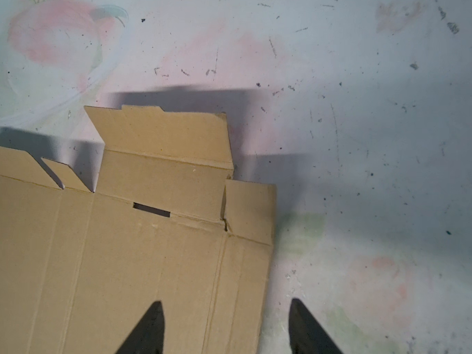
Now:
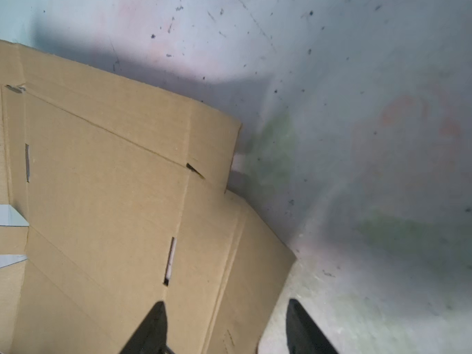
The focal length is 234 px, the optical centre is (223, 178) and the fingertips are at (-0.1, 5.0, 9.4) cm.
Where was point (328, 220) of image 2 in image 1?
[311, 297]
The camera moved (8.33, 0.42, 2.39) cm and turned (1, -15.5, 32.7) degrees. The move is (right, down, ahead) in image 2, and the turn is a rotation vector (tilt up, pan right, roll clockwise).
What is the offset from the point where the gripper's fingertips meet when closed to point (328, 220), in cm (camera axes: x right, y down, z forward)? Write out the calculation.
Match in image 1: (311, 297)
Lens distortion: small
With the camera's turn undone = (311, 297) rotated by (-1, 15.5, -32.7) degrees = (459, 226)
Disparity in x = 459 − 328 = 131 px
Pixels from centre = 459 − 223 = 236 px
Depth = (focal length × move right − pixels from centre × move ahead) / disparity = (234 × 8.33 − 236 × 2.39) / 131 = (1949.22 − 564.04) / 131 = 1385.18 / 131 = 10.6 cm
Right of the camera = (x − centre x) × depth / focal length = (328 − 223) × 10.6 / 234 = 4.8 cm
Down from the camera = (y − centre y) × depth / focal length = (220 − 178) × 10.6 / 234 = 1.9 cm
Offset = (right, down, depth) − fingertips = (4.8, 1.9, 10.6) − (-0.1, 5.0, 9.4) = (4.9, -3.1, 1.2) cm
Between the fingers? no
